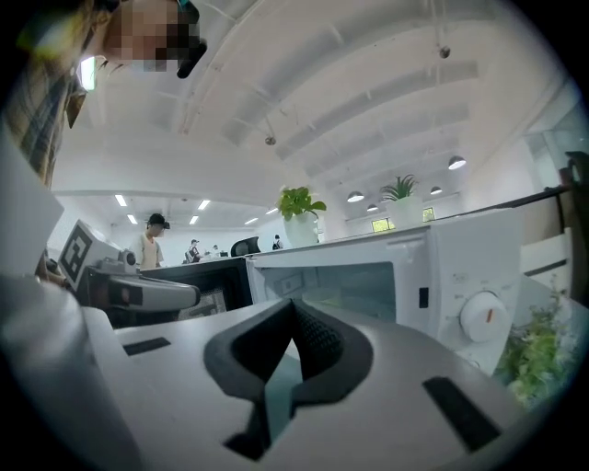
the point at (341, 152)/the point at (305, 243) farther from lens: point at (341, 152)
Euclidean distance the point at (305, 243) to the point at (341, 152) (metres): 4.37
closer one (the point at (191, 165), the point at (345, 141)): point at (191, 165)
